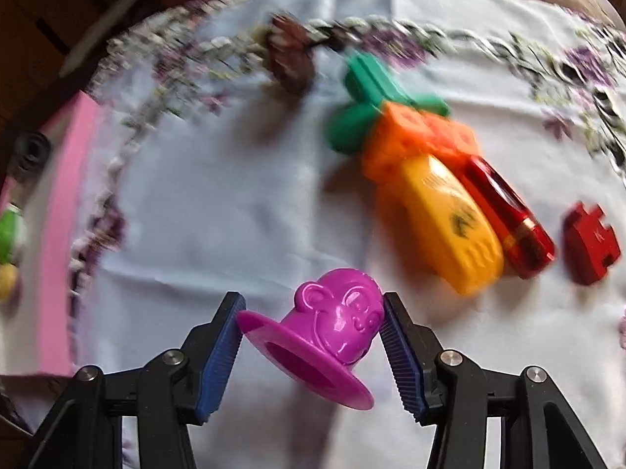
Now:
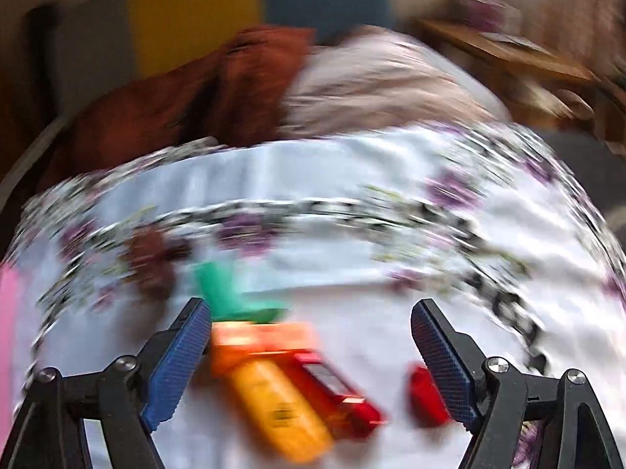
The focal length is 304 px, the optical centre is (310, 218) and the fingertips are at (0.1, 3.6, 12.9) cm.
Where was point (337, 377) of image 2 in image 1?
[513, 196]
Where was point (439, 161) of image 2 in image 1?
[576, 36]
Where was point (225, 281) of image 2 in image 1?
[386, 71]
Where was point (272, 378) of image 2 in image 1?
[447, 180]
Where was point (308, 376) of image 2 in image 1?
[487, 187]
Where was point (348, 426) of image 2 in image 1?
[519, 255]
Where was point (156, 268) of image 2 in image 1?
[296, 59]
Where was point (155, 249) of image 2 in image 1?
[298, 37]
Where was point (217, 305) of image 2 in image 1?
[384, 87]
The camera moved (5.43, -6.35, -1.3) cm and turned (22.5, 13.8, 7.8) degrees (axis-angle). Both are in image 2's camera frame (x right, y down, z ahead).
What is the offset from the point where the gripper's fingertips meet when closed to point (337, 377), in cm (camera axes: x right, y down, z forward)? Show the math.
In image 1: (513, 196)
Lens distortion: too large to triangulate
Depth: about 16.1 cm
Right of the camera: about 1.6 cm
Down from the camera: about 9.3 cm
From the fingertips = (right, down, depth) - fingertips = (1.6, 9.3, 16.1) - (0.1, 3.6, 12.9) = (1.5, 5.7, 3.2) cm
Between the fingers? no
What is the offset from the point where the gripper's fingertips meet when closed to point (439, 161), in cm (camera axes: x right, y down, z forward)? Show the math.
In image 1: (576, 36)
Lens distortion: too large to triangulate
Depth: about 31.9 cm
Right of the camera: about 14.6 cm
Down from the camera: about -6.6 cm
From the fingertips = (right, down, depth) - fingertips = (14.6, -6.6, 31.9) - (0.1, 3.6, 12.9) = (14.5, -10.2, 19.0) cm
Between the fingers? no
